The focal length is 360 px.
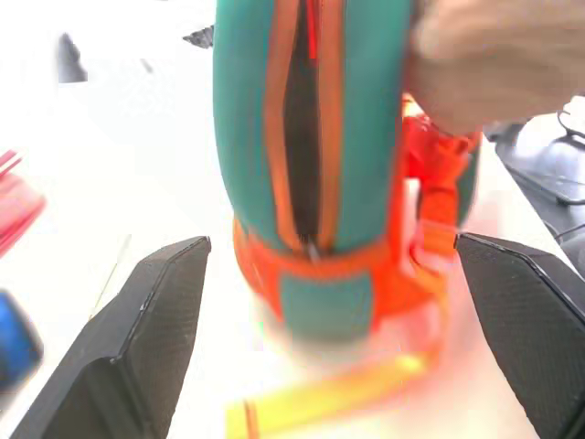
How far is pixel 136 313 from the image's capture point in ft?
0.209

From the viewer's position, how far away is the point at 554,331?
0.065 meters

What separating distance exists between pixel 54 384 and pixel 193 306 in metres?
0.036

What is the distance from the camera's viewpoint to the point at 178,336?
0.077 m

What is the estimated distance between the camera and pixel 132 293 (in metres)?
0.068

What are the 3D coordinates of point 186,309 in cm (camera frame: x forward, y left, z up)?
(8.2, 2.4, -2.0)

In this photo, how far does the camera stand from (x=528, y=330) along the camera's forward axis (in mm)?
72

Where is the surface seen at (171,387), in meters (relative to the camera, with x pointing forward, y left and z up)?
(0.072, 0.024, -0.033)

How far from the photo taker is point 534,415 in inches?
2.74

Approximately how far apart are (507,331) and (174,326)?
7.3 centimetres

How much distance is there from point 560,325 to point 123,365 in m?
0.075

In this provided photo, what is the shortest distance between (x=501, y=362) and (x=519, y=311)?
1.5cm

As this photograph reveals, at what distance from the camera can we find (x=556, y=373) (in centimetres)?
6.5

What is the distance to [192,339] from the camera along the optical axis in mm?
87

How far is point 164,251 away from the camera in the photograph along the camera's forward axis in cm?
8.5

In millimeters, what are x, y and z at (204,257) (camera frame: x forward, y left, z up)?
(98, 24, -10)
